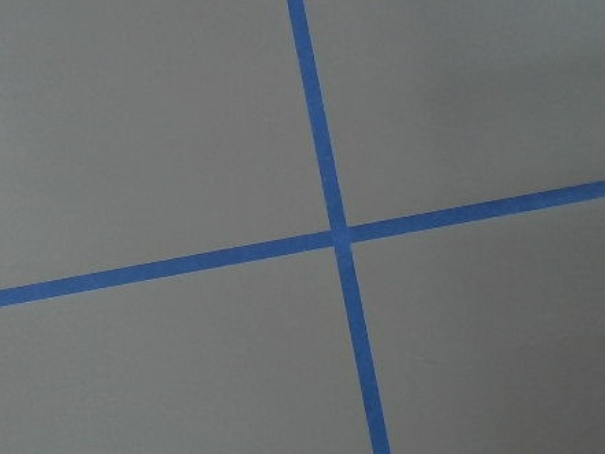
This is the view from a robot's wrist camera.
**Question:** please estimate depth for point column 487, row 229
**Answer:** Relative to the camera, point column 487, row 229 sits at a depth of 38.8 centimetres.

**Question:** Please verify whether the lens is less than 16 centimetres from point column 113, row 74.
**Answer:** no

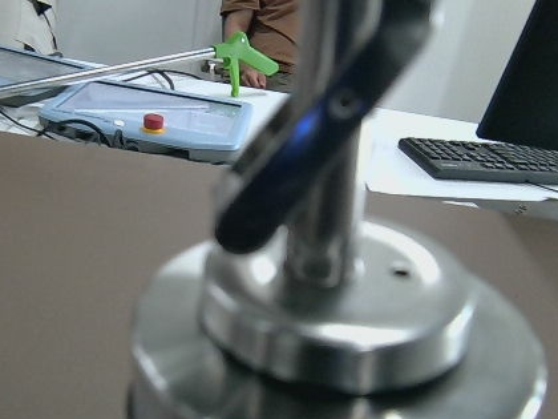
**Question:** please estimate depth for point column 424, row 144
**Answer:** Relative to the camera, point column 424, row 144 sits at a depth of 105.8 centimetres.

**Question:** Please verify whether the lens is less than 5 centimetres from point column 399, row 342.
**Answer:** no

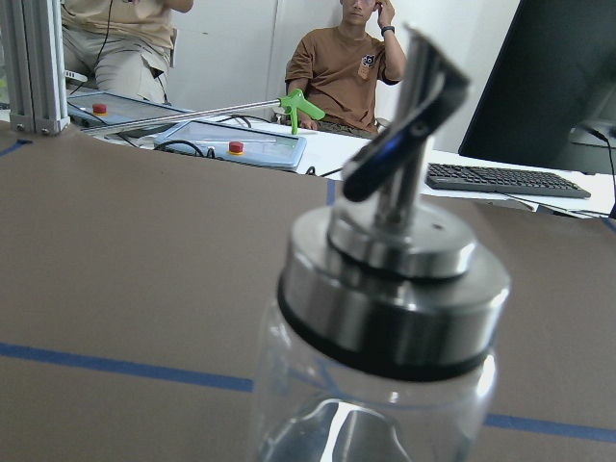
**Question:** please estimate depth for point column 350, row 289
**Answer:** Relative to the camera, point column 350, row 289 sits at a depth of 8.7 centimetres.

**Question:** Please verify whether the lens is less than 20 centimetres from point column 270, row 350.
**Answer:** yes

